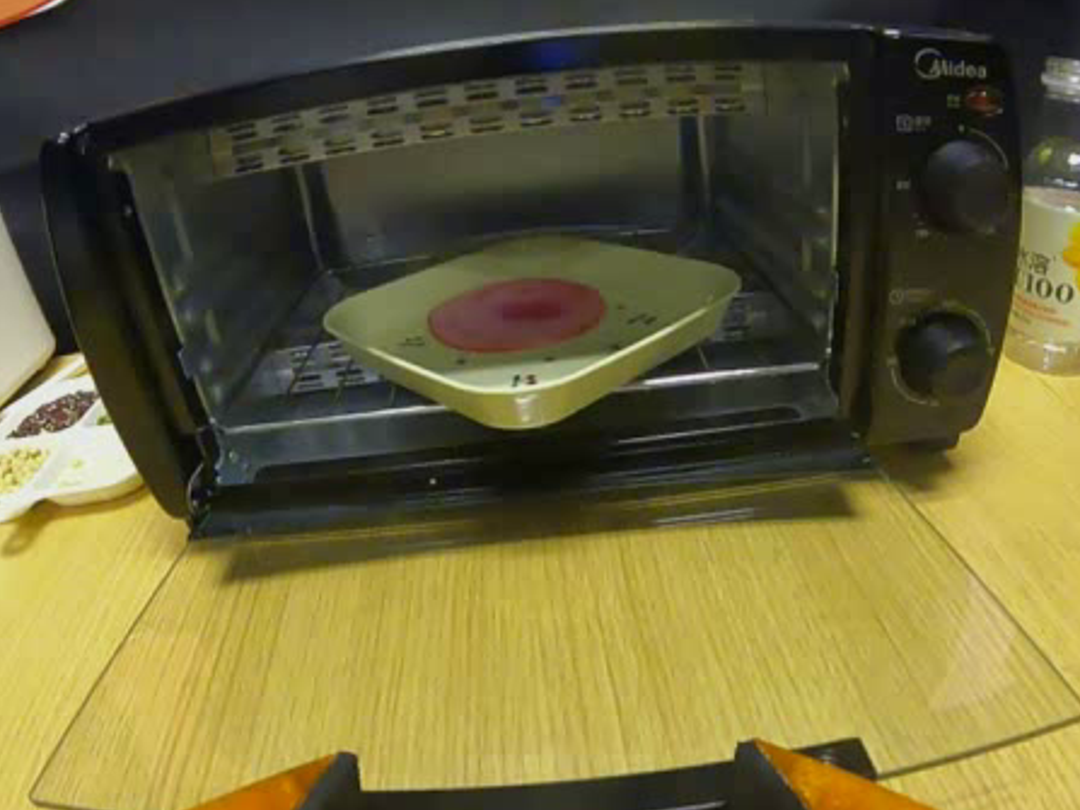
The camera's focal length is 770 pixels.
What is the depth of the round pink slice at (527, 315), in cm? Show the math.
Actual size ≈ 7.0 cm
Endpoints: (428, 315), (602, 315)
Apparent size = 602 - 428 = 174 px
Depth = focal length × actual size / apparent size = 770 × 7.0 / 174 = 31.0 cm
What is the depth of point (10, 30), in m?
0.420
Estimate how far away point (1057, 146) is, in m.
0.284
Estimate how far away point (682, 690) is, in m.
0.207
